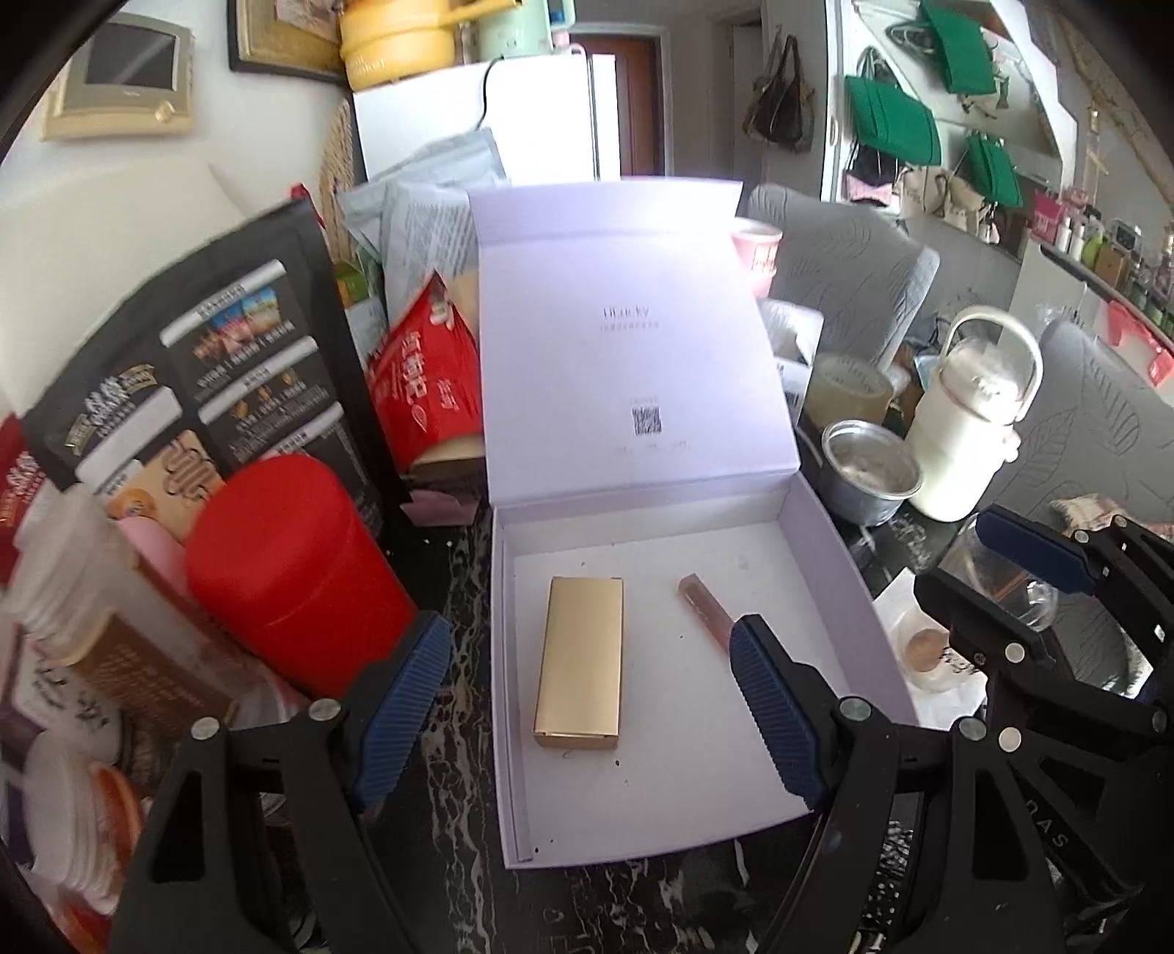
Question: quick one: x, y, z of the red canister from the camera in cm? axes x right, y up, z forward.
Answer: (-12.8, -2.9, 16.2)

